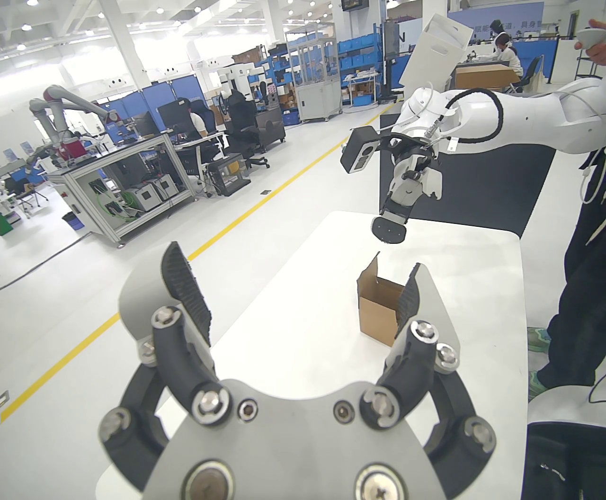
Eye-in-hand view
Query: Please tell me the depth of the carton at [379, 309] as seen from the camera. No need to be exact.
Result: around 41 cm
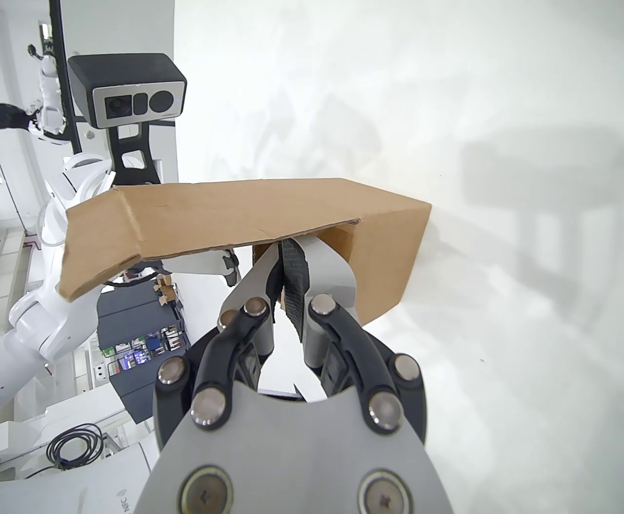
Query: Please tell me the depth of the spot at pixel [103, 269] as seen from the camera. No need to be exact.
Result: around 7 cm
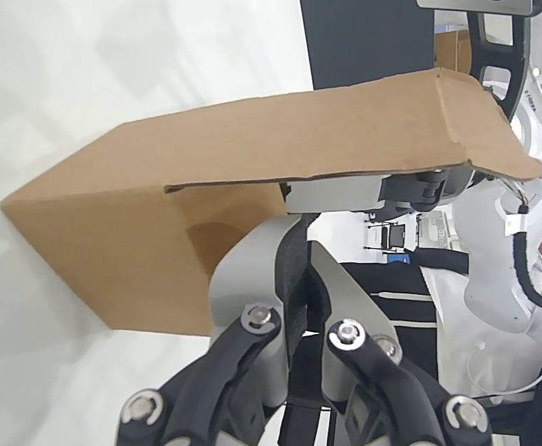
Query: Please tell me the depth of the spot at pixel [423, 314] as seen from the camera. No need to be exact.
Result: around 67 cm
